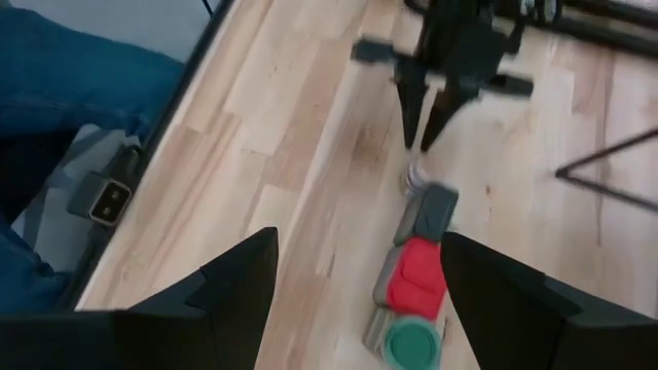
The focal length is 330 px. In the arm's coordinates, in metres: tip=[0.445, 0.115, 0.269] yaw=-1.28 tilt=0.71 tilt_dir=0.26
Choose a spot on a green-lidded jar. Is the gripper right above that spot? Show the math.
Green-lidded jar: pixel (412, 343)
Where the gripper would land: (333, 290)
Error right in the picture ≈ 0.056 m
Error up in the picture ≈ -0.045 m
Picture right, in the arm's axes = (cos(yaw), sin(yaw)) = (cos(-1.28), sin(-1.28)) = (0.287, -0.958)
Picture up, in the arm's axes = (-sin(yaw), cos(yaw)) = (0.958, 0.287)
Move = error right · picture right + error up · picture up = 0.056 · (0.287, -0.958) + (-0.045) · (0.958, 0.287) = (-0.027, -0.067) m
Goal = tip + move = (0.445, 0.115) + (-0.027, -0.067) = (0.418, 0.048) m
Distance to move = √((-0.027)² + (-0.067)²) = 0.072 m
Lined up (within 0.02 m)? 0.072 ≥ 0.02, so no
